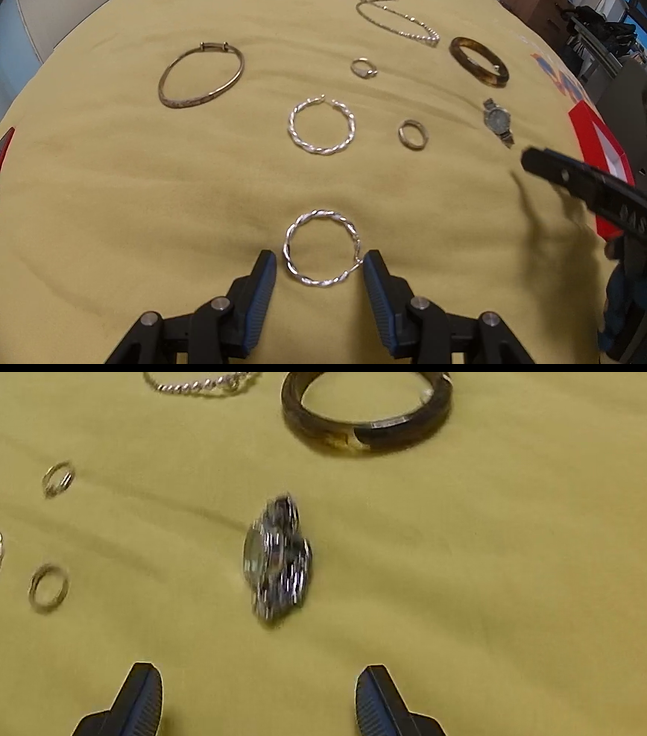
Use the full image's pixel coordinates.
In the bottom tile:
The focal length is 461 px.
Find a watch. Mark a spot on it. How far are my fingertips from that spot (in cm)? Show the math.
Where the fingertips would meet: pixel (260, 684), depth ≈ 12.9 cm
Watch: pixel (278, 560), depth ≈ 15.6 cm
Forward = object depth − fingertip depth = 15.6 − 12.9 = 2.7 cm
Right of the fingertips ≈ 0.7 cm
Down from the fingertips ≈ -3.5 cm
Total distance = √(forward² + right² + down²) = √(2.7² + 0.7² + (-3.5)²) = 4.5 cm
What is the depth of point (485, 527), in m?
0.145
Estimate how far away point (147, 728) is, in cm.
10.6
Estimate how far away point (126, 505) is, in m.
0.196
